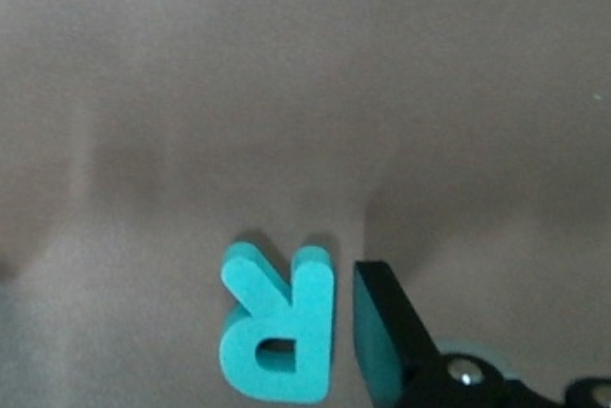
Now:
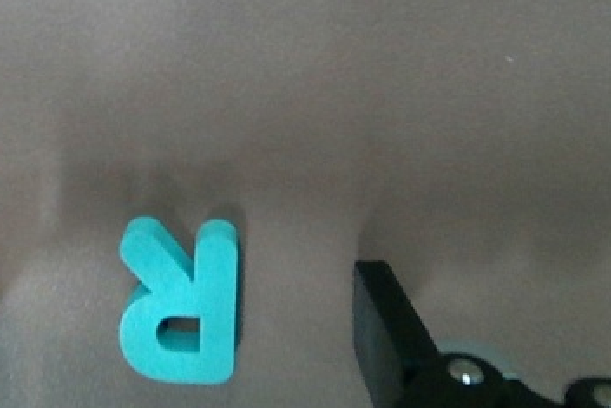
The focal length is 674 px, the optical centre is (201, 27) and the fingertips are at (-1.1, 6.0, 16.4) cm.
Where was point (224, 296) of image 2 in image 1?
[320, 320]
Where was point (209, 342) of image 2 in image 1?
[305, 364]
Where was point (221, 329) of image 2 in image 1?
[316, 351]
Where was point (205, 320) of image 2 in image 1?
[301, 342]
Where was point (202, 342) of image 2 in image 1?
[298, 364]
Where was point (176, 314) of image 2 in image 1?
[274, 336]
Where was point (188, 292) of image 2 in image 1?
[286, 316]
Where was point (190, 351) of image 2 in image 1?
[286, 372]
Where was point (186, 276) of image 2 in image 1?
[285, 301]
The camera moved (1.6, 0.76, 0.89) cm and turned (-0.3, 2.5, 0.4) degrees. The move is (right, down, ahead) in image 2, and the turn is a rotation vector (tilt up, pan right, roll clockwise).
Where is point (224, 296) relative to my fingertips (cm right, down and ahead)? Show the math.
Same point in image 1: (320, 320)
Lens distortion: small
With the camera's turn undone = (320, 320) rotated by (0.3, -2.5, -0.4) degrees = (292, 313)
Shift in x = 292 - 224 = 68 px
Pixels from centre = 292 - 201 = 91 px
Depth = (focal length × move right - pixels from centre × move ahead) / shift = (674 × 1.6 - 91 × 0.89) / 68 = (1078.4 - 80.99) / 68 = 997.41 / 68 = 14.7 cm
Right of the camera = (x - centre x) × depth / focal length = (224 - 201) × 14.7 / 674 = 0.5 cm
Down from the camera = (y - centre y) × depth / focal length = (296 - 27) × 14.7 / 674 = 5.9 cm
Offset = (right, down, depth) - fingertips = (0.5, 5.9, 14.7) - (-1.1, 6.0, 16.4) = (1.6, -0.1, -1.7) cm
If I closed now, would that point be between the fingertips? yes
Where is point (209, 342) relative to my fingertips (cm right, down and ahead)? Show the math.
Same point in image 1: (305, 364)
Lens distortion: small
With the camera's turn undone = (305, 364) rotated by (0.3, -2.5, -0.4) degrees = (277, 357)
Shift in x = 277 - 209 = 68 px
Pixels from centre = 277 - 201 = 76 px
Depth = (focal length × move right - pixels from centre × move ahead) / shift = (674 × 1.6 - 76 × 0.89) / 68 = (1078.4 - 67.64) / 68 = 1010.76 / 68 = 14.9 cm
Right of the camera = (x - centre x) × depth / focal length = (209 - 201) × 14.9 / 674 = 0.2 cm
Down from the camera = (y - centre y) × depth / focal length = (342 - 27) × 14.9 / 674 = 7.0 cm
Offset = (right, down, depth) - fingertips = (0.2, 7.0, 14.9) - (-1.1, 6.0, 16.4) = (1.3, 1.0, -1.5) cm
If I closed now, would that point be between the fingertips? yes
